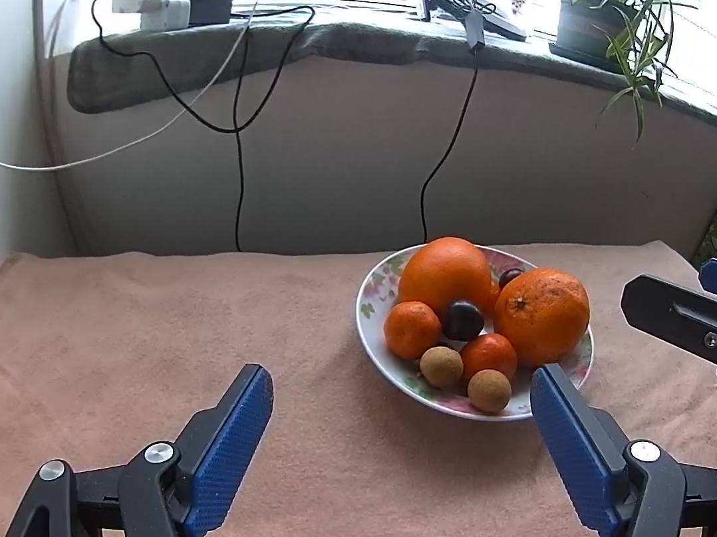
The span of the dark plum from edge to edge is 26 mm.
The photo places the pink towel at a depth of 255 mm.
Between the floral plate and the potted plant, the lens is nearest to the floral plate.
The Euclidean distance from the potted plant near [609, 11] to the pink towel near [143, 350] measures 661 mm.
